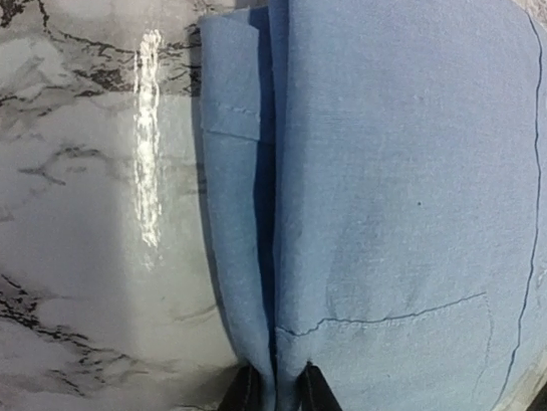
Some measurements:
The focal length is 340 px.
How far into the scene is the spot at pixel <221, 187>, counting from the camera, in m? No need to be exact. Close to 0.08 meters.
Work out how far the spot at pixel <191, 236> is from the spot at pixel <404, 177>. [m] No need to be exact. About 0.08 meters, straight-line.
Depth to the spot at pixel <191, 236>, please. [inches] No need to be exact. I'd say 3 inches.
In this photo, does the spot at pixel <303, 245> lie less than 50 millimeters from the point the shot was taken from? No
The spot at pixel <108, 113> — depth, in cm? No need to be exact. About 7 centimeters from the camera.
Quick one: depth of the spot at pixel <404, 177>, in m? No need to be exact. Estimated at 0.11 meters.
